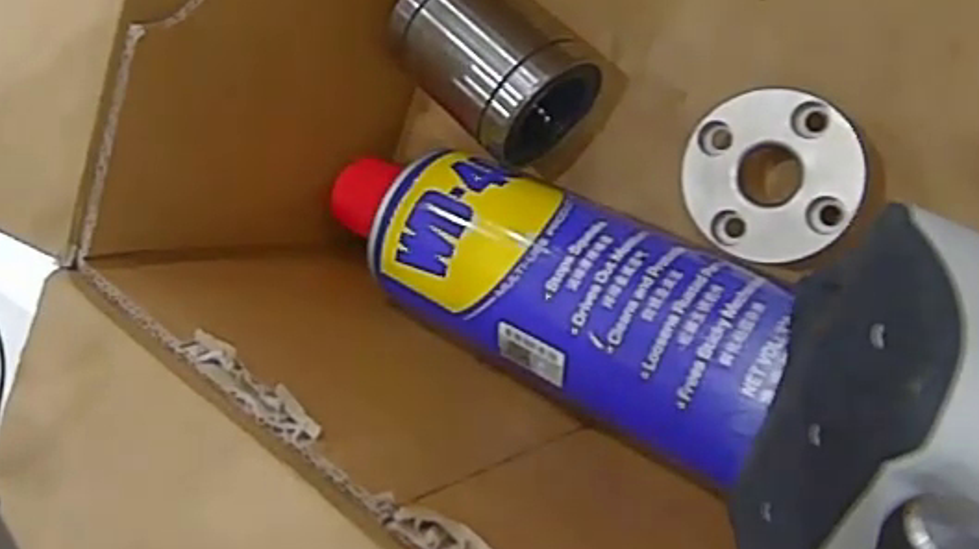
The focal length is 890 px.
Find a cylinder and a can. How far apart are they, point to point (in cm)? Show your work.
Cylinder: at (498, 74), depth ≈ 31.2 cm
Can: at (565, 298), depth ≈ 28.0 cm
Gap across the image ≈ 7.7 cm
Depth gap = 31.2 − 28.0 = 3.2 cm
Distance = √(gap across the image² + depth gap²) = √(7.7² + 3.2²) = 8.3 cm
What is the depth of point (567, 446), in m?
0.28
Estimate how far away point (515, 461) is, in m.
0.26
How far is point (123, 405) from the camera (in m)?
0.28
